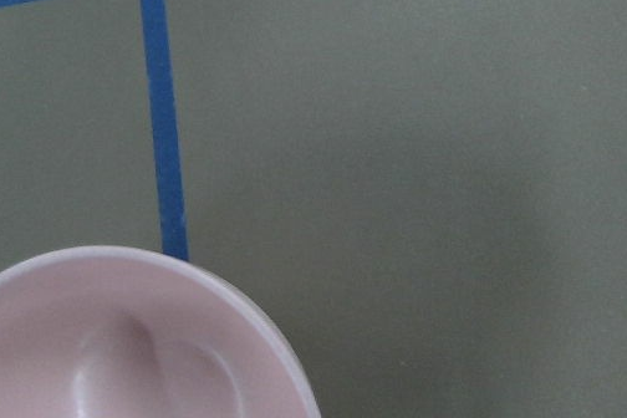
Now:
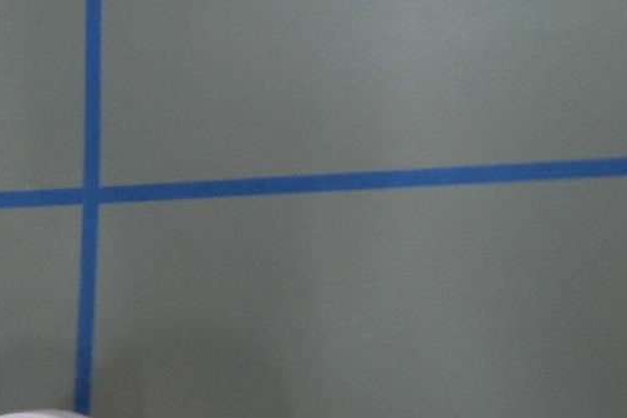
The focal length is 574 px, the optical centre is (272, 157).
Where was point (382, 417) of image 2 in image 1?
out of view
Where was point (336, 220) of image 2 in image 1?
out of view
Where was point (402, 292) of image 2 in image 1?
out of view
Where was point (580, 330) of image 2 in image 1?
out of view
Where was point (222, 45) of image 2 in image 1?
out of view
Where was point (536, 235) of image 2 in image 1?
out of view
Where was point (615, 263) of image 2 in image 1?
out of view
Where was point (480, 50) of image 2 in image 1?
out of view
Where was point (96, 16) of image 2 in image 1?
out of view
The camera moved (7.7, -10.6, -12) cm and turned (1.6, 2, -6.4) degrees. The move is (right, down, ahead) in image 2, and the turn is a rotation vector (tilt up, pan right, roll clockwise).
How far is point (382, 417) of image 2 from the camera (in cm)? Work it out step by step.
Same point in image 1: out of view, so can't triangulate
Depth by eye ~ 31.6 cm
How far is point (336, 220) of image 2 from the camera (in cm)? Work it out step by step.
Same point in image 1: out of view, so can't triangulate
Depth by eye ~ 33.4 cm
